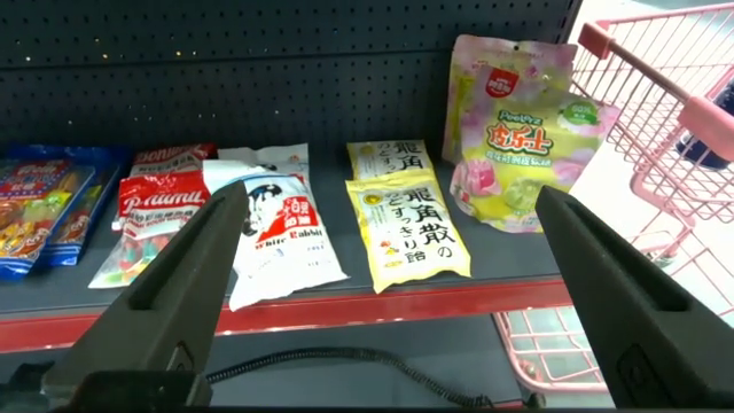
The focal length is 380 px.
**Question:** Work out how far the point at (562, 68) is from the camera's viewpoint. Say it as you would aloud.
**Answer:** Nineteen inches

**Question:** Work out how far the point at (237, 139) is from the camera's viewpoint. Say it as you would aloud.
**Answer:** Twenty-two inches

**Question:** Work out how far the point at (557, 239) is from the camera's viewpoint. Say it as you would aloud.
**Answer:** Five inches

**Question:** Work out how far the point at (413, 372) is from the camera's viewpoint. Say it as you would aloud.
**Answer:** Twenty-seven inches

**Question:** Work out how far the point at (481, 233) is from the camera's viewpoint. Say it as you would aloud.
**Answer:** Nineteen inches

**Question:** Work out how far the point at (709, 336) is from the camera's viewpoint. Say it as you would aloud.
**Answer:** Three inches

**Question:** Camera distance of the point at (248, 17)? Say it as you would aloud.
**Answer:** Eighteen inches

